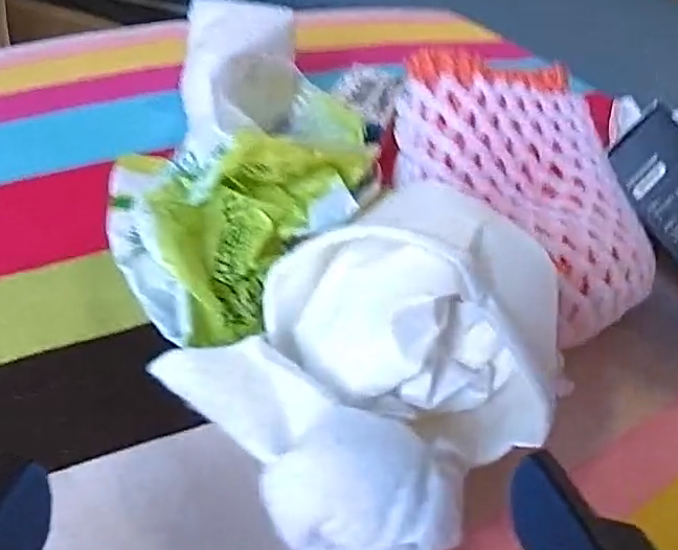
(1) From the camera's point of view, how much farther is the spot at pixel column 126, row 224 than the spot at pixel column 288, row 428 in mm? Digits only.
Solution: 67
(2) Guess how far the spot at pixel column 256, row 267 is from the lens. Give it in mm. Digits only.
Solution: 195
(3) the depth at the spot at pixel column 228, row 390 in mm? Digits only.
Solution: 144
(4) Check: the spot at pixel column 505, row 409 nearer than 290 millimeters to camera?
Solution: yes
